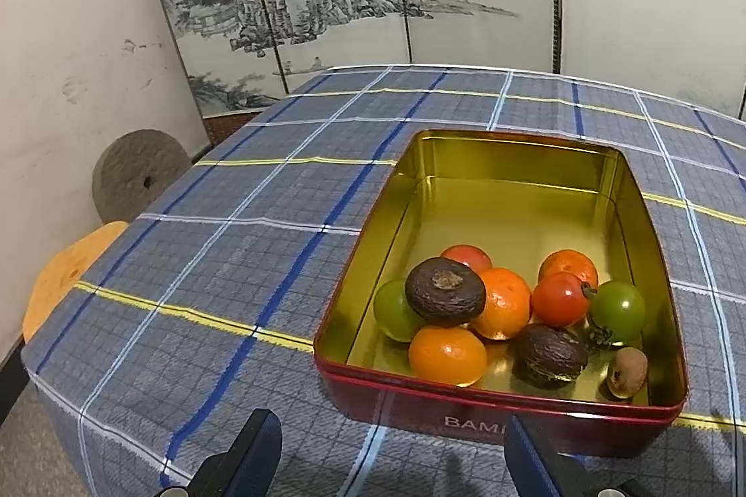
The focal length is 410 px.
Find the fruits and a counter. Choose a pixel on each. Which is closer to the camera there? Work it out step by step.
Fruits: at (498, 304), depth ≈ 21.2 cm
Counter: at (230, 264), depth ≈ 31.3 cm
Comparison: 21.2 < 31.3
Answer: fruits
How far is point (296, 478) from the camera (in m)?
0.187
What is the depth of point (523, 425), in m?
0.105
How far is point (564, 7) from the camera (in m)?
0.668
